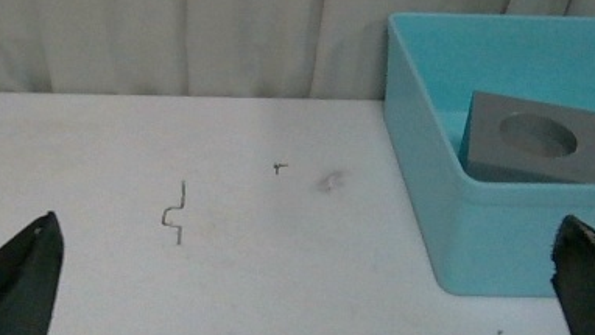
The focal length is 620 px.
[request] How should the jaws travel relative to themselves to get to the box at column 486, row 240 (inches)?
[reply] Estimate: 5.6 in to the right, 7.8 in down and 8.0 in forward.
